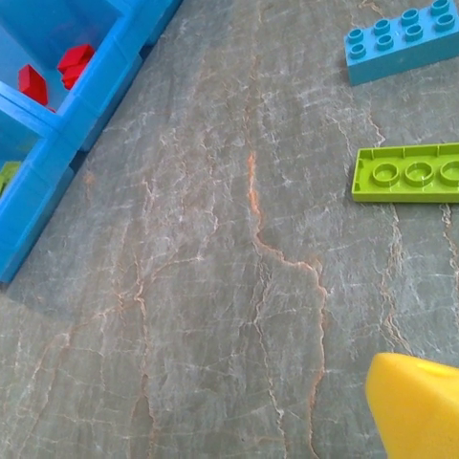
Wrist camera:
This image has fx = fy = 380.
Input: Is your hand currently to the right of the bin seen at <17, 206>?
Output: Yes.
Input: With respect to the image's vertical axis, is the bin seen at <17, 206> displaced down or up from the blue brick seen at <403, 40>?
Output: down
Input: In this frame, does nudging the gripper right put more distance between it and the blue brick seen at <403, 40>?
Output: No.
